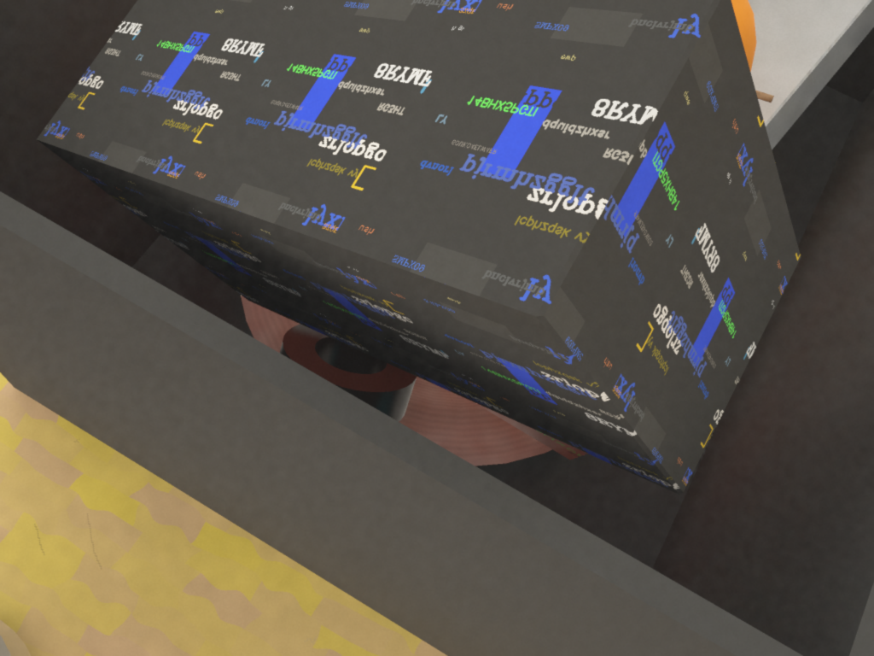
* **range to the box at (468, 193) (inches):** 6.4
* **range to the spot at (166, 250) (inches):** 17.6
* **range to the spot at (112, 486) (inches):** 15.6
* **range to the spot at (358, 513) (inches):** 9.7
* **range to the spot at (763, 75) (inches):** 13.9
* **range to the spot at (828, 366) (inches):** 11.8
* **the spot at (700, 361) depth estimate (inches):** 7.8
